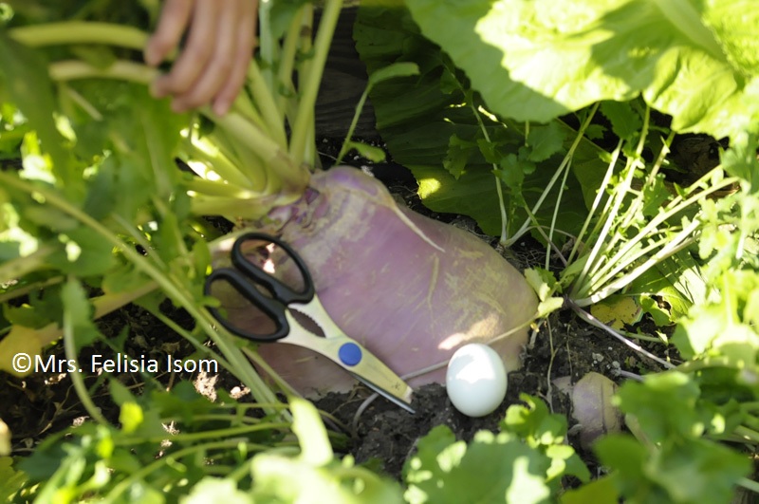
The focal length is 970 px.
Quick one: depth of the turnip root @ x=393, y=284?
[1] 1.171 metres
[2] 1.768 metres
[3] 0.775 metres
3
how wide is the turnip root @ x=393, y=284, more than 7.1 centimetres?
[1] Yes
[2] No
1
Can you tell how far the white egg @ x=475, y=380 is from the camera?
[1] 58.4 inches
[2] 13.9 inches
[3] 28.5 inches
3
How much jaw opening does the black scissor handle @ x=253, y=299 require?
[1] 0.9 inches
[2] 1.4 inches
2
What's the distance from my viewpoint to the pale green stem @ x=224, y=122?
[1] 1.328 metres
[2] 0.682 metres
2
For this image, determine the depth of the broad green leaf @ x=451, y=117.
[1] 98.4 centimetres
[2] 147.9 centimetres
1
